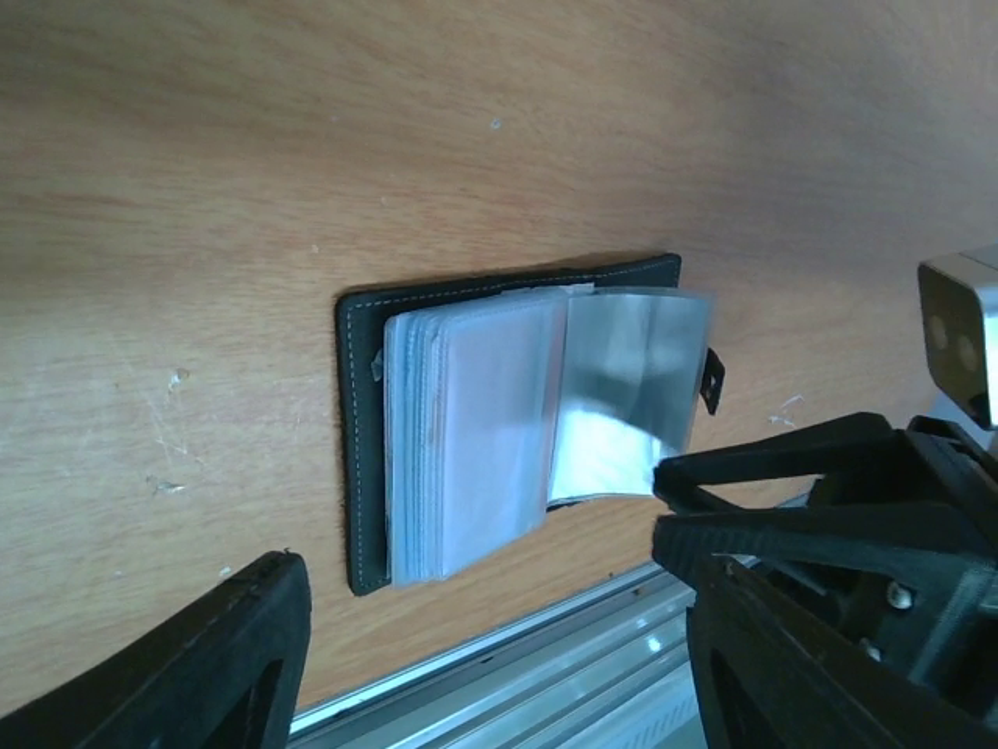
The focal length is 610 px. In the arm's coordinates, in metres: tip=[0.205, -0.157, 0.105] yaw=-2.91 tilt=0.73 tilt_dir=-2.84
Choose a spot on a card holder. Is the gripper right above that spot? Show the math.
Card holder: pixel (365, 311)
Going straight down, the gripper lands at: (259, 388)
Offset right in the picture ≈ 0.032 m
Offset up in the picture ≈ 0.016 m
Picture right, in the arm's axes = (cos(yaw), sin(yaw)) = (cos(-2.91), sin(-2.91)) = (-0.973, -0.230)
Picture up, in the arm's axes = (-sin(yaw), cos(yaw)) = (0.230, -0.973)
Move = offset right × picture right + offset up × picture up = 0.032 × (-0.973, -0.230) + 0.016 × (0.230, -0.973) = (-0.027, -0.023) m
Target = tip + move = (0.205, -0.157) + (-0.027, -0.023) = (0.178, -0.180) m
Length of the move = √((-0.027)² + (-0.023)²) = 0.035 m
Lined up (within 0.02 m)? 0.035 ≥ 0.02, so no
